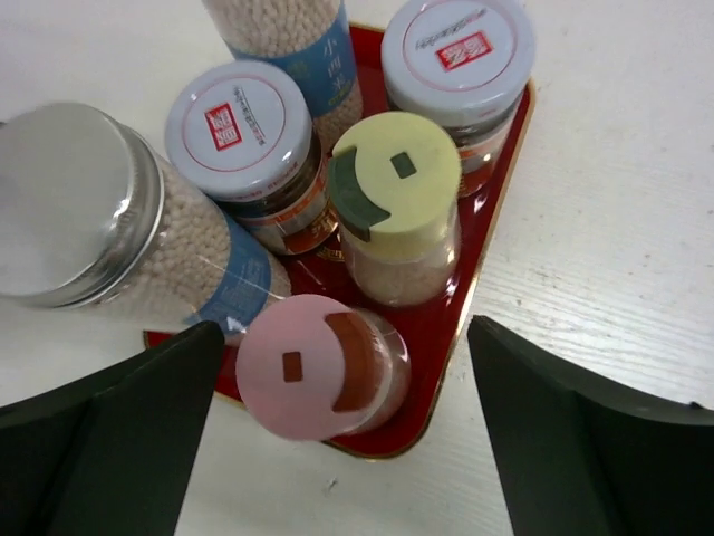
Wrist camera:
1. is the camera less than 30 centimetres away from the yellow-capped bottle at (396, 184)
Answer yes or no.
Yes.
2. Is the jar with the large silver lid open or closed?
It is closed.
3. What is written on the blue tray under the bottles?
The tray is red, not blue.
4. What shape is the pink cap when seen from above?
The pink cap is round.
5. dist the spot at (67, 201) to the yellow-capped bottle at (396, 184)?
~9.7 centimetres.
